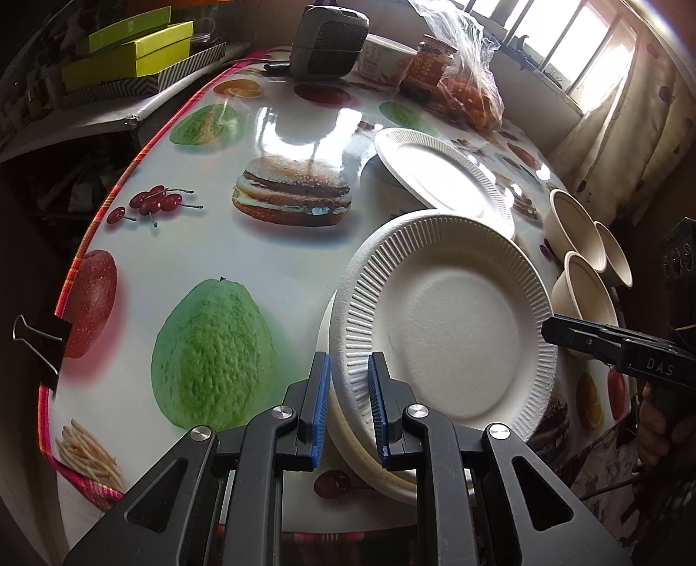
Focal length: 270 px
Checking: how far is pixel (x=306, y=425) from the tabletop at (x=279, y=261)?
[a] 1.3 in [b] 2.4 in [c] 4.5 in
c
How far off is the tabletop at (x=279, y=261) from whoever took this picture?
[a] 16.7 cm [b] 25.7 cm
a
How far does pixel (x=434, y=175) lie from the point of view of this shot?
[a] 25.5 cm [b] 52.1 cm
a
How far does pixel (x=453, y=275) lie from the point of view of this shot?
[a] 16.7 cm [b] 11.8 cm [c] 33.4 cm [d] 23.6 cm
a
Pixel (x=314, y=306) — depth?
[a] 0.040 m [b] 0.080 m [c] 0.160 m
c
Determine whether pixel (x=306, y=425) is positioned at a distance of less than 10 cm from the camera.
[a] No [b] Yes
b
